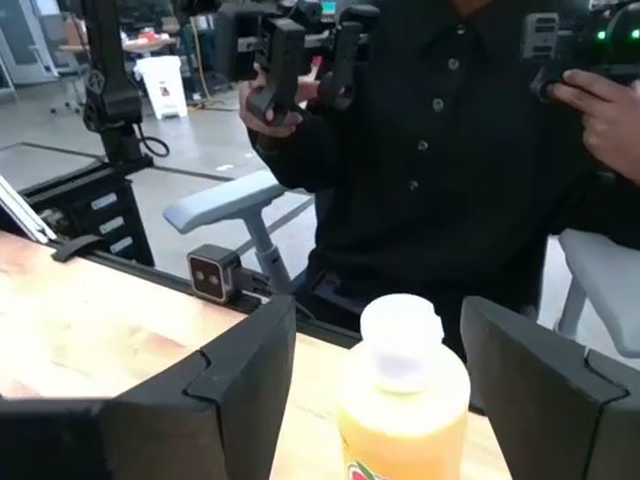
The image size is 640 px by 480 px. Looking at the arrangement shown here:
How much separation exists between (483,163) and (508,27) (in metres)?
0.154

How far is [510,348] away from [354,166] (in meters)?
0.542

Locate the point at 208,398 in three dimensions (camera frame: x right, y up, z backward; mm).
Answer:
(-16, -22, -61)

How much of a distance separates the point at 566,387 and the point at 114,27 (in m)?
0.806

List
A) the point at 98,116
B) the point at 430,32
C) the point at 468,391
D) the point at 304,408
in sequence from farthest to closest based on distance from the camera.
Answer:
the point at 98,116
the point at 430,32
the point at 304,408
the point at 468,391

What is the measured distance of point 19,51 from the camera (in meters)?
5.050

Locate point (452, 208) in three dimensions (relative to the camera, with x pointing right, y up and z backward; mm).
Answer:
(175, 41, -561)

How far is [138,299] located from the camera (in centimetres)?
45.9

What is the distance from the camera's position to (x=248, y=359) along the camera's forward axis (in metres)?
0.073

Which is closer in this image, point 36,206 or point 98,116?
point 36,206

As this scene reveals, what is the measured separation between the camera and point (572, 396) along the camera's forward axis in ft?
0.202

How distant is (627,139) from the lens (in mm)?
401

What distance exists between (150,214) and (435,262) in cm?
241.6

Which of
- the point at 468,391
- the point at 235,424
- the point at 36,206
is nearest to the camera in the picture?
the point at 235,424

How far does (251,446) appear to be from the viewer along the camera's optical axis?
74 mm

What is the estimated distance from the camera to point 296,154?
54.9cm

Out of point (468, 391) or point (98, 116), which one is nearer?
point (468, 391)

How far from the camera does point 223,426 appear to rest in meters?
0.061

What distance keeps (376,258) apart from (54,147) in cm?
419.9

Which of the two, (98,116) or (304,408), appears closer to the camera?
(304,408)

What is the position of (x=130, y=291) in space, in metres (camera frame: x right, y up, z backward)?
(-0.204, -0.055, -0.474)

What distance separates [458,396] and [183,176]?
3.307 m

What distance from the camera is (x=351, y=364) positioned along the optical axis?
0.164 metres
